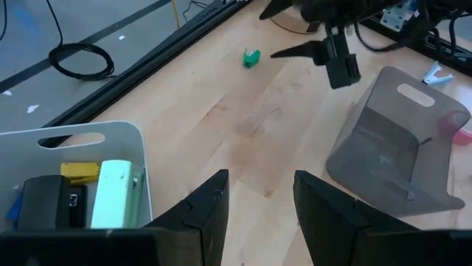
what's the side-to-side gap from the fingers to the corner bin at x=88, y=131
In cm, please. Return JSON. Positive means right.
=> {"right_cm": -15.7}
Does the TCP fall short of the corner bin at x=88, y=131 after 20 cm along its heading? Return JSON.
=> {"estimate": false}
